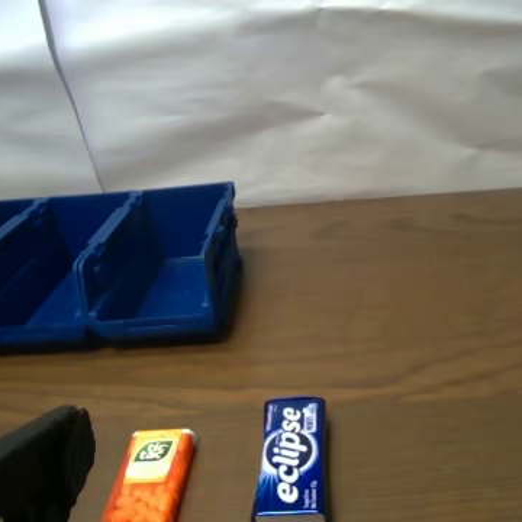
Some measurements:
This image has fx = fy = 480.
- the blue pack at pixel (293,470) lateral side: left
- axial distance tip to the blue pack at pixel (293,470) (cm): 10
